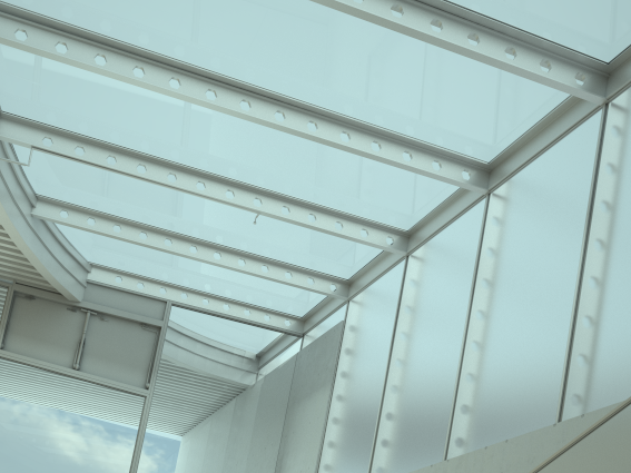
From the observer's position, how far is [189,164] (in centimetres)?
1009

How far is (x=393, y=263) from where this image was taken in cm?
1107

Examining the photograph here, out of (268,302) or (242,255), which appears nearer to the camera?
(242,255)

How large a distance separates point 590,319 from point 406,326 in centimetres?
344

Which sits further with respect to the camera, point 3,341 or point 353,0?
point 3,341

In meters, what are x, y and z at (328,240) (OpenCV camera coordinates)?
(0.15, 0.06, 11.30)

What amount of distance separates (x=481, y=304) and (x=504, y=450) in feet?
5.67

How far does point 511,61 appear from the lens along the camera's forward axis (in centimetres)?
759

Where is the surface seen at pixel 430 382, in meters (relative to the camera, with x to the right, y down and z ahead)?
(1.09, 1.32, 9.06)

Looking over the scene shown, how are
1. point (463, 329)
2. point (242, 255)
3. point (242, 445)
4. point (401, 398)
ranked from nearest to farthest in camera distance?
1. point (463, 329)
2. point (401, 398)
3. point (242, 255)
4. point (242, 445)

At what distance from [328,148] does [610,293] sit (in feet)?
11.5

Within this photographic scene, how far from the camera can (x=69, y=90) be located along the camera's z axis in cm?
915

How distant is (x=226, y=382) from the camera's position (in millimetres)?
13124

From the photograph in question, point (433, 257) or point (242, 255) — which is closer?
point (433, 257)

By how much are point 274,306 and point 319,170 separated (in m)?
4.05

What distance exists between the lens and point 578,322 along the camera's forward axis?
6.98 metres

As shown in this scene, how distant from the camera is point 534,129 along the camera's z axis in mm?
8659

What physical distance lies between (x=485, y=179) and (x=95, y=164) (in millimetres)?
3737

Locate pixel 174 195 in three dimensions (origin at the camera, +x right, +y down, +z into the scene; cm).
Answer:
(-151, -41, 1079)

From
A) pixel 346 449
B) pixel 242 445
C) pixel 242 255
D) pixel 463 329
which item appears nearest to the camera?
pixel 463 329

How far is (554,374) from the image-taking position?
23.0ft

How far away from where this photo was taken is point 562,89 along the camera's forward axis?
304 inches

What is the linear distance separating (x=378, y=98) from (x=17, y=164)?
3.51m
